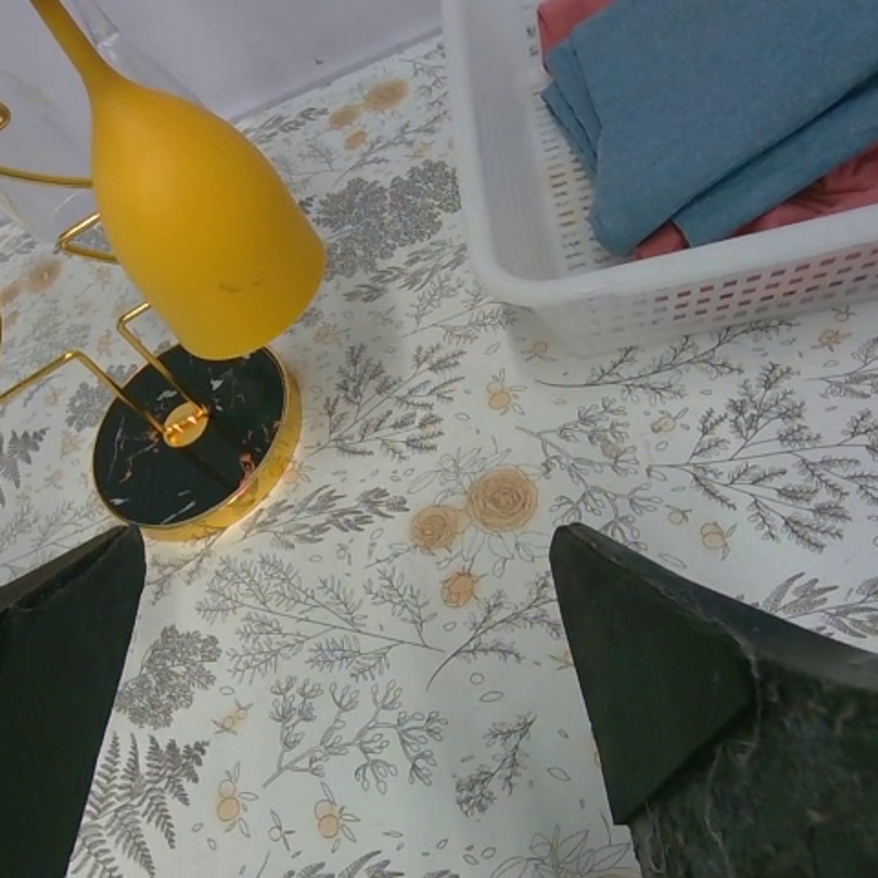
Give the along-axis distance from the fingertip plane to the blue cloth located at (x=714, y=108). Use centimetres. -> Approximately 27.5 centimetres.
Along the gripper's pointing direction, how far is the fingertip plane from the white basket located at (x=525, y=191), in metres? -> Close to 0.342 metres.
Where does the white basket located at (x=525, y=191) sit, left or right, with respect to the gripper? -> Hmm, right.
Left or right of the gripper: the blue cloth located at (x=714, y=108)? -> Should be right.
